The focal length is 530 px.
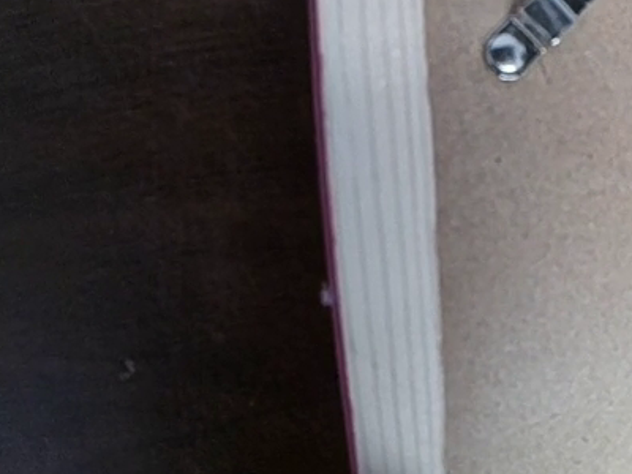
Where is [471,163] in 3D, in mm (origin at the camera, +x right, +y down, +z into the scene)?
(25, -12, 84)

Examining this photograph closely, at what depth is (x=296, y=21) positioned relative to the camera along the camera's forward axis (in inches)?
3.33

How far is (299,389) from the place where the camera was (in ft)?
0.31

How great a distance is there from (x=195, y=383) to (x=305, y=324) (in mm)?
23

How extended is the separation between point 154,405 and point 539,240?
0.08m

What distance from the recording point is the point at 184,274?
0.297 ft

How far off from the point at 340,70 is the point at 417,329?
4.0cm

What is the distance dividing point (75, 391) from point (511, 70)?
0.10 metres

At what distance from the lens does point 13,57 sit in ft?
0.27

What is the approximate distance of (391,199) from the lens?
76 millimetres

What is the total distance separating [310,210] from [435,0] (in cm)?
4.1

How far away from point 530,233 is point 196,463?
7.6 cm

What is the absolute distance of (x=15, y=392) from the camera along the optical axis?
9.2cm

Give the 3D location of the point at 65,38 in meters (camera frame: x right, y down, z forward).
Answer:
(-0.045, -0.034, 0.083)

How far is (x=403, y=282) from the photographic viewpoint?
0.255 ft

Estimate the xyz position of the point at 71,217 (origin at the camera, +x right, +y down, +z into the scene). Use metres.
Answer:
(-0.043, -0.004, 0.088)

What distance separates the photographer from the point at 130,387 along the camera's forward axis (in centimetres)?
9.3

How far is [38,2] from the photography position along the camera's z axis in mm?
81
